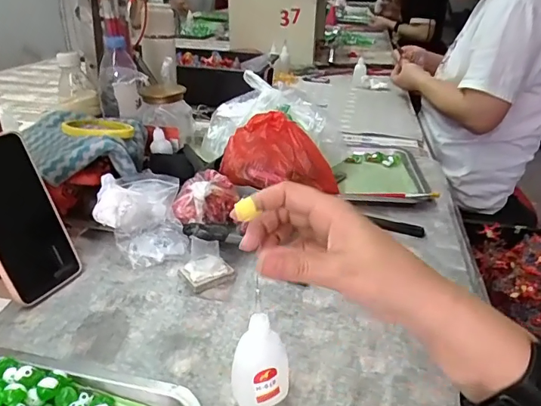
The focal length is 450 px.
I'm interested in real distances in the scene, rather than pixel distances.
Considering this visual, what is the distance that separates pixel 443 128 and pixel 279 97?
0.501m

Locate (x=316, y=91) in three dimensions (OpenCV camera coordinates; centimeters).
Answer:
(12.6, -30.6, 126.1)

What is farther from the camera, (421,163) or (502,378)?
(421,163)

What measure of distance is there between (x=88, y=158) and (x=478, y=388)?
474 millimetres

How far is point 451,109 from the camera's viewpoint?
1014 millimetres

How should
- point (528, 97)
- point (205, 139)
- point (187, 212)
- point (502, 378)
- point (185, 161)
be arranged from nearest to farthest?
point (502, 378) < point (187, 212) < point (185, 161) < point (205, 139) < point (528, 97)

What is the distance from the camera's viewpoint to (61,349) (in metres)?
0.397

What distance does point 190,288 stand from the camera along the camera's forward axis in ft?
1.555

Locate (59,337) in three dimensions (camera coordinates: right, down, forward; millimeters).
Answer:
(-194, 124, 412)

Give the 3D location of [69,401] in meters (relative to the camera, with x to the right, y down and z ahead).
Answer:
(-0.146, 0.144, 0.324)

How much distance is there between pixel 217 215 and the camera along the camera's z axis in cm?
56.5

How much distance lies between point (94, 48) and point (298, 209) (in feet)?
2.193

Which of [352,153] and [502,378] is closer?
[502,378]

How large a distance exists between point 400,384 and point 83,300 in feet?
1.018

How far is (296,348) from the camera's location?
1.335 feet

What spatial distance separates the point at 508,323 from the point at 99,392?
0.295 metres

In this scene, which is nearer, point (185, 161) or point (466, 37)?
point (185, 161)

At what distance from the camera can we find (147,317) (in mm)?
438

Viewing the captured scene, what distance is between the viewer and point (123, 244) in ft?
1.706

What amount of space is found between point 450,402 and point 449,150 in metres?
0.816

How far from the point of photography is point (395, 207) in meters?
0.626

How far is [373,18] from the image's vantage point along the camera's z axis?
7.272ft

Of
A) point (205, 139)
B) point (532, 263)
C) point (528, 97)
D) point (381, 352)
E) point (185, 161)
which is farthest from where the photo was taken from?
point (528, 97)
